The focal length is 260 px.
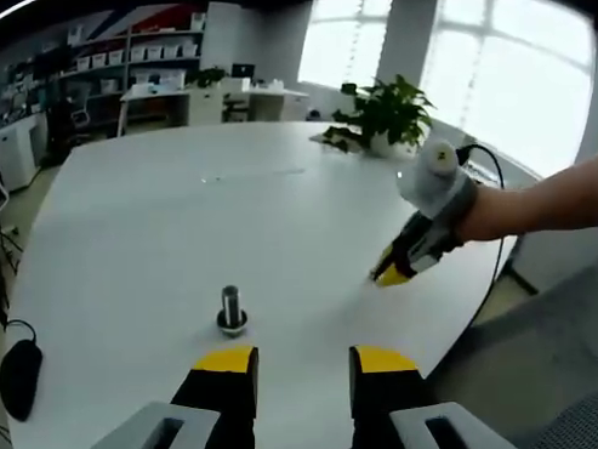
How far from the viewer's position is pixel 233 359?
8.8cm

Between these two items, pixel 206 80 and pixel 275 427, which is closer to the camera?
pixel 275 427

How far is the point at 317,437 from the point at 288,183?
55.6 cm

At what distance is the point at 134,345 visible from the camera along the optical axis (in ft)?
0.760

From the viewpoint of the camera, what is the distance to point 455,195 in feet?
0.733

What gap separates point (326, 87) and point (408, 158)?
2.980 meters

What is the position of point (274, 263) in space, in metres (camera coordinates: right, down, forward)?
(-0.037, 0.061, 0.394)

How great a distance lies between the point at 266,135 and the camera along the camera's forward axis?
1027mm

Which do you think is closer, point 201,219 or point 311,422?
point 311,422

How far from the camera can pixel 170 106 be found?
143.35 inches

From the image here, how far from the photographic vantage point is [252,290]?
0.343m

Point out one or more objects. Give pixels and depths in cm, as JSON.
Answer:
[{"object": "stud", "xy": [229, 308], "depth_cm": 25.5}]

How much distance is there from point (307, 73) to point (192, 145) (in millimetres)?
3789

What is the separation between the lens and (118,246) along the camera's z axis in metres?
0.358

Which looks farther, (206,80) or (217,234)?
(206,80)

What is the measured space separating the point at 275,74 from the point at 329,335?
16.880 feet

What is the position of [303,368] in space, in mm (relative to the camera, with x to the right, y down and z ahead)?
(5, 160, 256)

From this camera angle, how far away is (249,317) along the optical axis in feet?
0.998
